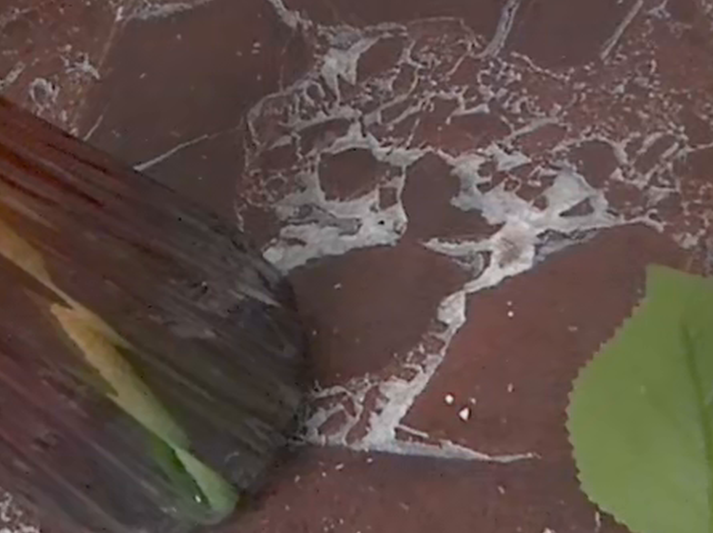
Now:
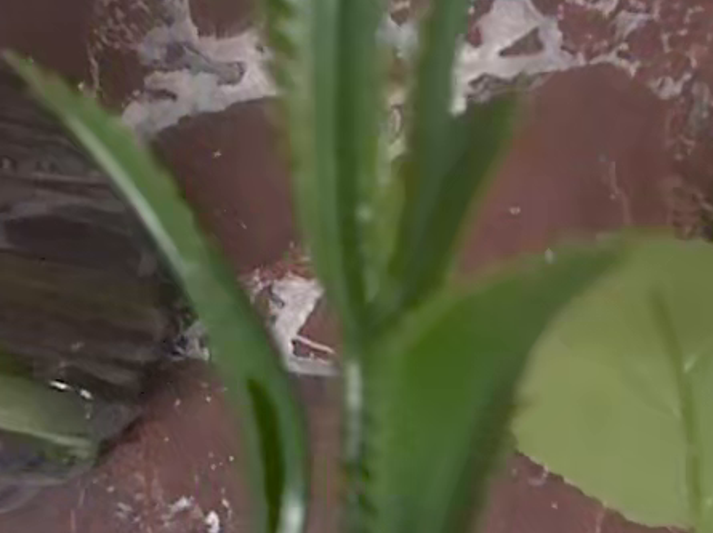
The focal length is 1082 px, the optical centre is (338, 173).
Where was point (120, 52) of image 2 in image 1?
[262, 210]
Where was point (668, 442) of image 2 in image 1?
[694, 468]
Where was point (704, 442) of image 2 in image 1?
out of view
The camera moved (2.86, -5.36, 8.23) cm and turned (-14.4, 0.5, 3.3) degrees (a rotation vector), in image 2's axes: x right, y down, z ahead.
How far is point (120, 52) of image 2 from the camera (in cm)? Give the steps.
In image 1: (262, 210)
Lens distortion: small, but non-square pixels can throw off triangulation
Depth ≈ 31.1 cm
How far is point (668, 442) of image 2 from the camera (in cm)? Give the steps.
In image 1: (694, 468)
Lens distortion: small, but non-square pixels can throw off triangulation
Depth ≈ 20.8 cm
